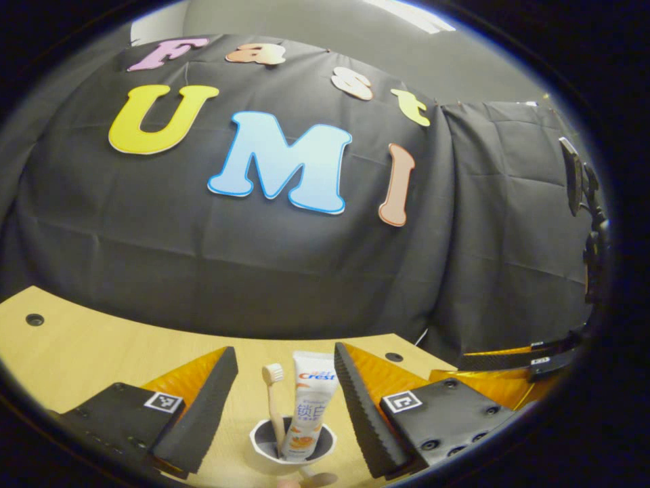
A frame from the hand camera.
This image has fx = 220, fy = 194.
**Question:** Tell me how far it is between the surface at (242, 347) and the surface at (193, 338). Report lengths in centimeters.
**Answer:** 12

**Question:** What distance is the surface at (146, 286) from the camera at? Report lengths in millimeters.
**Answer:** 445

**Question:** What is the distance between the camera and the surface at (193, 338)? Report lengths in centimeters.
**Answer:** 39

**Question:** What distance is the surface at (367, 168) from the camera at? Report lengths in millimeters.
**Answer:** 736

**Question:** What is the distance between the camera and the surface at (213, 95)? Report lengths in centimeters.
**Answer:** 51

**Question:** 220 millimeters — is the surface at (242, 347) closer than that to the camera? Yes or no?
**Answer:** No.

